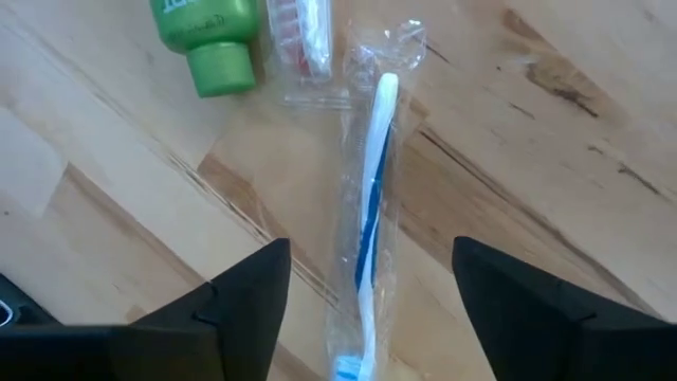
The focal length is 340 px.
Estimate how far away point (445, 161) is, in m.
0.135
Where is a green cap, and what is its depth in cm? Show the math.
Location: (219, 62)
Opposite edges: (191, 74), (249, 63)
Span in pixels = √((249 - 191)² + (74 - 63)²) = 59 px
True span ≈ 2.1 cm
Depth = focal length · true span / span in pixels = 340 · 2.1 / 59 = 12.1 cm
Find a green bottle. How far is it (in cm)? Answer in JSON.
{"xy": [207, 28], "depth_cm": 11.7}
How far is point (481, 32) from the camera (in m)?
0.122
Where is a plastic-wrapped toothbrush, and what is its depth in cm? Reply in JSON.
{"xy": [355, 364], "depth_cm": 15.7}
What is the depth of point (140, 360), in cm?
3.9
